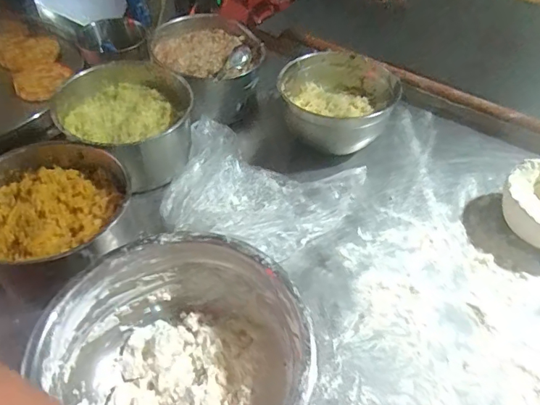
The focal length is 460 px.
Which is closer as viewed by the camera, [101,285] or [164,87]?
[101,285]

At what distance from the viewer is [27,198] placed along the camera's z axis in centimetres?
63.8

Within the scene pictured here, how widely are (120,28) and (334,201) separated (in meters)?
0.704

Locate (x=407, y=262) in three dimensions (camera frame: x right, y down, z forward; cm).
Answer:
(20.7, 9.0, 67.9)

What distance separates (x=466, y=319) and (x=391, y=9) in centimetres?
95.5

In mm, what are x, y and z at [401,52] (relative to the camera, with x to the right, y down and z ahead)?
(394, -451, 1361)

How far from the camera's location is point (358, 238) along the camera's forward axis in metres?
0.708

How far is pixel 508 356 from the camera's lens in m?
0.580

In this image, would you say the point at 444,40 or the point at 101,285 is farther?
the point at 444,40

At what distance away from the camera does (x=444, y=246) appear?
2.297 feet

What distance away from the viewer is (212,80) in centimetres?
77.9

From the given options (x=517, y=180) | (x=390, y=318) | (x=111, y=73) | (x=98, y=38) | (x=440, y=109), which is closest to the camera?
(x=390, y=318)

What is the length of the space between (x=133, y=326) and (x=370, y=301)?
1.040ft

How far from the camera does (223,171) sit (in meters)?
0.742

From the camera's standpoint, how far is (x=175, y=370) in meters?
0.540

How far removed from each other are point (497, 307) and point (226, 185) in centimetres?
43.9

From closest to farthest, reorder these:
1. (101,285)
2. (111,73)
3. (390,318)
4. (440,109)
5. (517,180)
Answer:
(101,285)
(390,318)
(517,180)
(111,73)
(440,109)

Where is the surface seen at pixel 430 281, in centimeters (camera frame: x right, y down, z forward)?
(23.4, 11.5, 65.5)

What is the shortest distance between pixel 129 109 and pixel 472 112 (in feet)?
2.112

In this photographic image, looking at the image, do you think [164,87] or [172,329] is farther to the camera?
[164,87]

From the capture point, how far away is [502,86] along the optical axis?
144.5 cm

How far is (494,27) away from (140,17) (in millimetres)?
1035

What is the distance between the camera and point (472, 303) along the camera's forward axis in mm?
630
